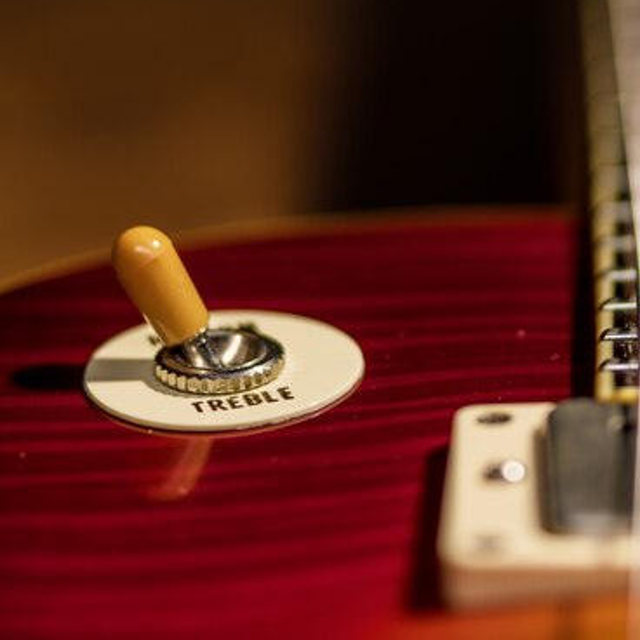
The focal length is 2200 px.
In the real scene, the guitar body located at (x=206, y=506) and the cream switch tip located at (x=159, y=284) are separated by 1.4 inches, point to point.
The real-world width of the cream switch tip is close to 0.3 inches.
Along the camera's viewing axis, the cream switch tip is 11.4 inches out.
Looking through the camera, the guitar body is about 10.6 inches away.
